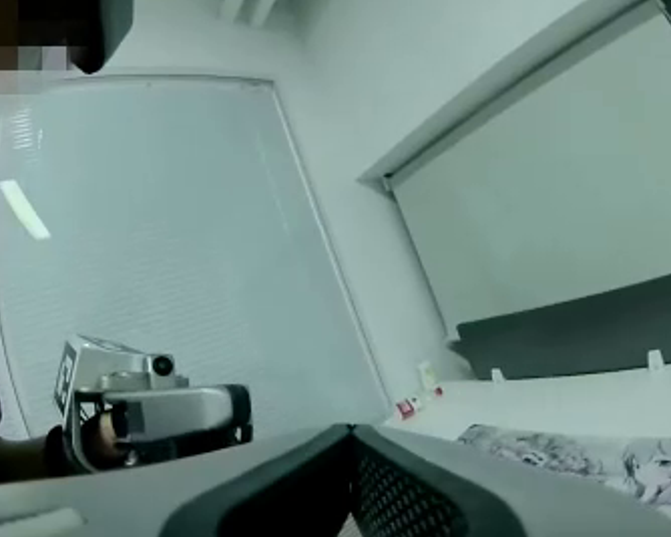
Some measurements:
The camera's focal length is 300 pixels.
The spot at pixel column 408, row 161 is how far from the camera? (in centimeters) 133.0 centimeters
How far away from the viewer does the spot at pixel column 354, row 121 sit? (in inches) 52.5 inches
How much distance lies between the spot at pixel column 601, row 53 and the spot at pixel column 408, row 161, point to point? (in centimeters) 87.0 centimeters
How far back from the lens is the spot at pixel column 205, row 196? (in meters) 1.031 meters
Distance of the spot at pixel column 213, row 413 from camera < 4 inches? no
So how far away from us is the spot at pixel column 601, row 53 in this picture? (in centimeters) 61.4 centimeters
